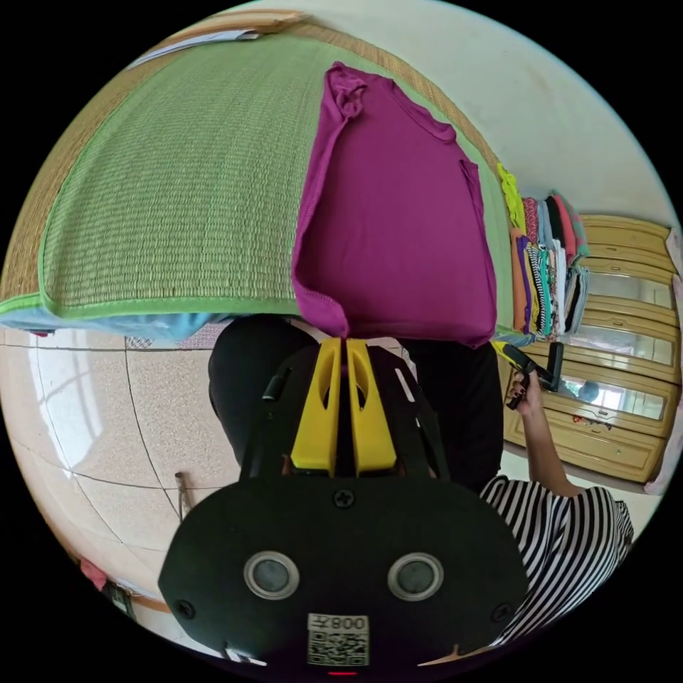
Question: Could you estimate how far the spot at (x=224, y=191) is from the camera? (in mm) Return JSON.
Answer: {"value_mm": 183}

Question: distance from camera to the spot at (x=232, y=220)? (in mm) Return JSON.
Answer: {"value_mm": 196}

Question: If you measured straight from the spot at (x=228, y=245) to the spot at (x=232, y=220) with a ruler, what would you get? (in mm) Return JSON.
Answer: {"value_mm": 35}

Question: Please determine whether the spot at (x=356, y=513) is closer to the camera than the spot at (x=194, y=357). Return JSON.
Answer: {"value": true}

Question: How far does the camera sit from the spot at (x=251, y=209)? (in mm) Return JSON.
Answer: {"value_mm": 206}

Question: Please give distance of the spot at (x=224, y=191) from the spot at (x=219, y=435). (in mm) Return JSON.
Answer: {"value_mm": 1084}

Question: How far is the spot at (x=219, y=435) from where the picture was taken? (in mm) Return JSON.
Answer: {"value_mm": 873}

